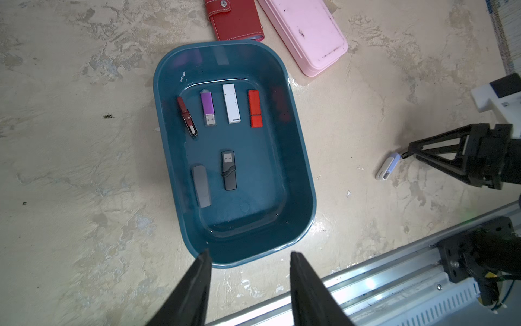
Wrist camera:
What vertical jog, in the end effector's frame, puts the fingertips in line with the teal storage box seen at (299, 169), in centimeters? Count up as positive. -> -3.7
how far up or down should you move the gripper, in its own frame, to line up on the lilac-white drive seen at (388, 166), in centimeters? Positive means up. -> -7.2
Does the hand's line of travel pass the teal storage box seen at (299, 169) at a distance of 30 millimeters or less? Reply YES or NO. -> NO
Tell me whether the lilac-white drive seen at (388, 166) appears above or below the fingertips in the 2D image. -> above
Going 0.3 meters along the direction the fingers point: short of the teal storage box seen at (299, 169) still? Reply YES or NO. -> NO
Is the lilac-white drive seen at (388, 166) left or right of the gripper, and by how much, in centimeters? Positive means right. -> 24.1
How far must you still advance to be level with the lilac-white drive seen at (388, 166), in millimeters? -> 223
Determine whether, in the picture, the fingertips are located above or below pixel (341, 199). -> below
